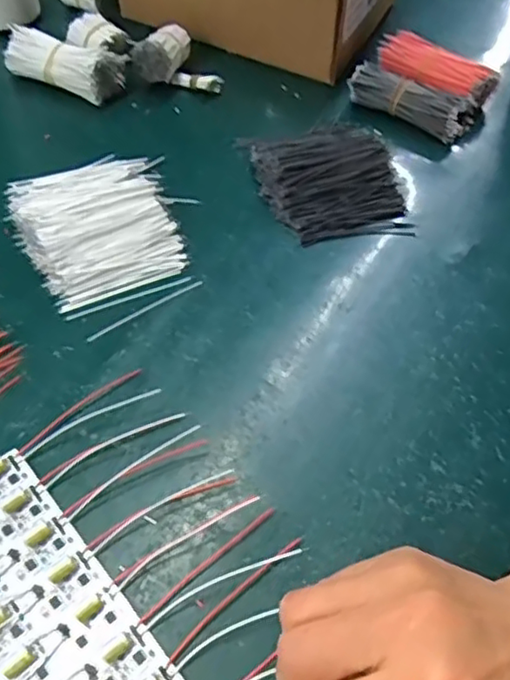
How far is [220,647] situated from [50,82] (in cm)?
44.2

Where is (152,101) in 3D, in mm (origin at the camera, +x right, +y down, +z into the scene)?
(-82, -191, 514)

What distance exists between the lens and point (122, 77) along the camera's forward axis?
1.683 feet

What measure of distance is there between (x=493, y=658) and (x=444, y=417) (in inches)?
6.25

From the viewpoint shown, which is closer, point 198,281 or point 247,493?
point 247,493

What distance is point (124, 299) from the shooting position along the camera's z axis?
39.7 cm

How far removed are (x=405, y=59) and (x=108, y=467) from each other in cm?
40.0

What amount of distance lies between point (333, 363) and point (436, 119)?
0.764 feet

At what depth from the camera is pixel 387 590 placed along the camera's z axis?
22.9 centimetres

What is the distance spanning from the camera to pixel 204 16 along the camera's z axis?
1.738ft

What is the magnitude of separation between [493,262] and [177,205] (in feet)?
0.72

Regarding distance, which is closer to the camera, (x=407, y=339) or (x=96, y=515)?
(x=96, y=515)

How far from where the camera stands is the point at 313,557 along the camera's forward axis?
11.98 inches

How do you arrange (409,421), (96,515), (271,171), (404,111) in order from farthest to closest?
(404,111)
(271,171)
(409,421)
(96,515)

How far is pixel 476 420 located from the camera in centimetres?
35.1

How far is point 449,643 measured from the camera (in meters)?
0.21

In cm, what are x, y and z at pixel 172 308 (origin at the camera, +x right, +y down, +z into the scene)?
(-5.1, -1.9, 39.6)

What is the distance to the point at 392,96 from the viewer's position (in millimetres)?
497

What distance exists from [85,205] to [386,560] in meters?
0.29

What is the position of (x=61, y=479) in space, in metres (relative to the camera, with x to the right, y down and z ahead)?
(-0.100, 0.072, 0.327)

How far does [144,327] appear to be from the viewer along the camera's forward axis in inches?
15.22

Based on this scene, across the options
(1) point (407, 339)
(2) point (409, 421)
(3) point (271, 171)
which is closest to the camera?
(2) point (409, 421)

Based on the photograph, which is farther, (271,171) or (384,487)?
(271,171)
